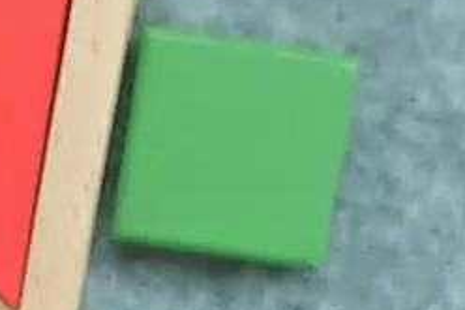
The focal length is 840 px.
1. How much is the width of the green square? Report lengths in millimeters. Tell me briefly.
About 35 mm, judging by the image.
